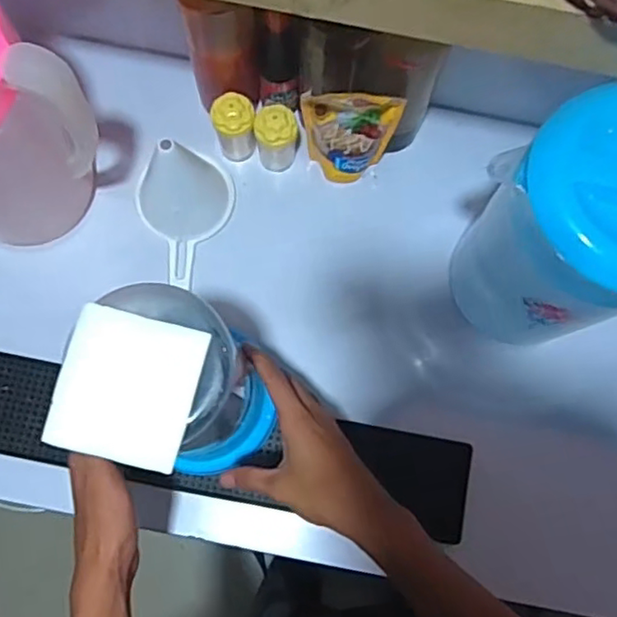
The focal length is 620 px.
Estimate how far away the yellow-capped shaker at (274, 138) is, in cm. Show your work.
Opposite edges: (273, 103), (281, 172)
Real size ≈ 7.2 cm
Size in pixels = √((281 - 273)² + (172 - 103)²) = 69 px
Depth = focal length · real size / size in pixels = 620 · 7.2 / 69 = 64.7 cm
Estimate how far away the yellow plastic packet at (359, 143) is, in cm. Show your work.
Opposite edges: (299, 114), (403, 114)
Real size ≈ 10.3 cm
Size in pixels = 403 - 299 = 104 px
Depth = focal length · real size / size in pixels = 620 · 10.3 / 104 = 61.4 cm
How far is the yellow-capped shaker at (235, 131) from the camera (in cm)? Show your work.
Opposite edges: (225, 93), (248, 159)
Real size ≈ 7.4 cm
Size in pixels = √((248 - 225)² + (159 - 93)²) = 70 px
Depth = focal length · real size / size in pixels = 620 · 7.4 / 70 = 65.5 cm
